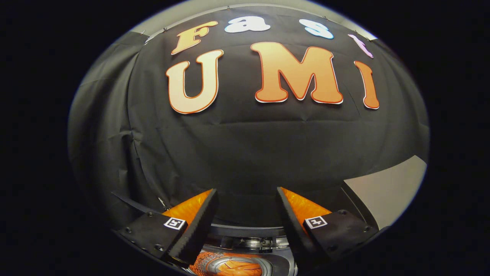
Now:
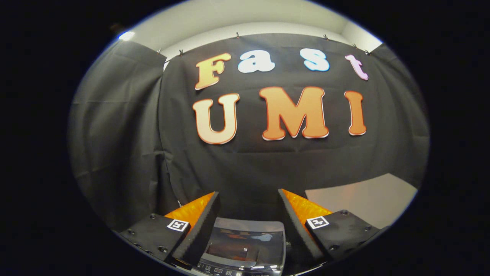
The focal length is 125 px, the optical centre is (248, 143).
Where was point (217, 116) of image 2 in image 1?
[193, 77]
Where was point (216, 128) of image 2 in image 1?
[191, 92]
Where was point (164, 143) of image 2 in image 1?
[133, 121]
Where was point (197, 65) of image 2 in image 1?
[179, 34]
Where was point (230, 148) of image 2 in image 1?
[210, 117]
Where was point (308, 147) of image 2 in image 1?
[318, 116]
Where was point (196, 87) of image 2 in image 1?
[172, 52]
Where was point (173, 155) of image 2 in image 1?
[143, 134]
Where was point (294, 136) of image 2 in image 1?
[301, 98]
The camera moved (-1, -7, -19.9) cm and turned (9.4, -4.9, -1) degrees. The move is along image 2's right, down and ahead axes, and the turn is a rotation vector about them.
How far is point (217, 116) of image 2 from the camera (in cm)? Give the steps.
In image 1: (193, 77)
Lens distortion: too large to triangulate
Depth ≈ 71.1 cm
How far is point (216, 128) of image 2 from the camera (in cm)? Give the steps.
In image 1: (191, 92)
Lens distortion: too large to triangulate
Depth ≈ 71.8 cm
